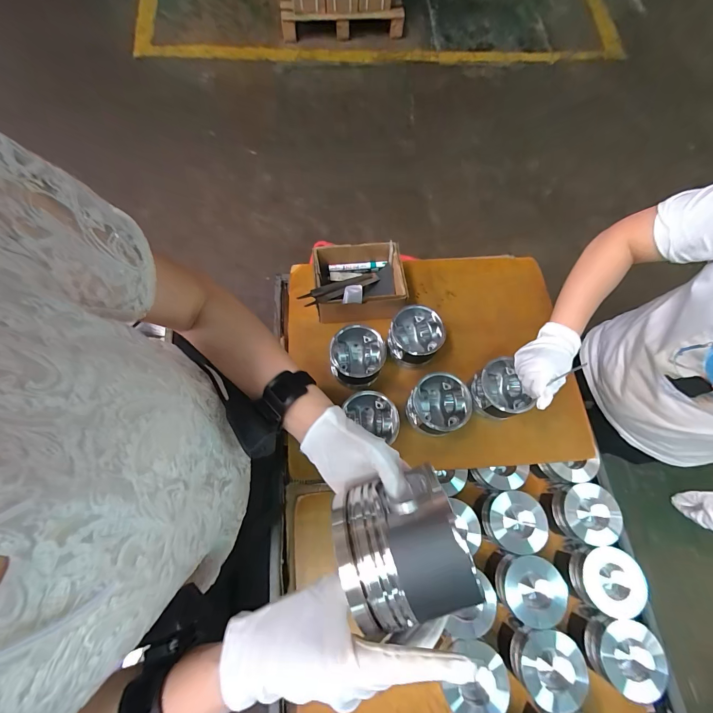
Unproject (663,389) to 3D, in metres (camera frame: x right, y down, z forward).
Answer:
(0.522, 0.056, 0.557)

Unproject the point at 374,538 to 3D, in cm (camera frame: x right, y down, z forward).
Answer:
(1.5, 15.3, 27.5)

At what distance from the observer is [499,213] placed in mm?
1855

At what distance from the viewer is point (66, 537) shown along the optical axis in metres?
0.185

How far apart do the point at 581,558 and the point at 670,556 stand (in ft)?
3.484

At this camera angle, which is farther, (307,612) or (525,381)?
(525,381)

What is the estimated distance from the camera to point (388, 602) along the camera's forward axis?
0.836ft

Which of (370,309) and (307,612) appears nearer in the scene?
(307,612)

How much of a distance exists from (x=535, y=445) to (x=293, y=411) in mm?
565

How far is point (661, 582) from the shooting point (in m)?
1.259

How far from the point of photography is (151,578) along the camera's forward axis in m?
0.231

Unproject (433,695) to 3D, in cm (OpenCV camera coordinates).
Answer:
(14.4, 63.1, 61.0)

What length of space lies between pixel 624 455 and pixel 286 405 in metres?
0.941

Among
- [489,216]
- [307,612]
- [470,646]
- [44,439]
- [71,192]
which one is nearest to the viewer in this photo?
[44,439]

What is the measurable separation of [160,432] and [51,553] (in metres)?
0.085

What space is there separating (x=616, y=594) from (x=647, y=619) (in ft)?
0.207

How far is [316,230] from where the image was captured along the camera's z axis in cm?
201.4

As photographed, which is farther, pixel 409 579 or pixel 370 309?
pixel 370 309

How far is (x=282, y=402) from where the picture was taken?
34.1cm

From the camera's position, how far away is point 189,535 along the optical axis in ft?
0.907

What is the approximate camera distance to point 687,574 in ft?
4.013

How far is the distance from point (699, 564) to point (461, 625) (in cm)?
128.0

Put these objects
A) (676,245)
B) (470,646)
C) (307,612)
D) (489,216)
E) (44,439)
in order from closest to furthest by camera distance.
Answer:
(44,439)
(307,612)
(676,245)
(470,646)
(489,216)
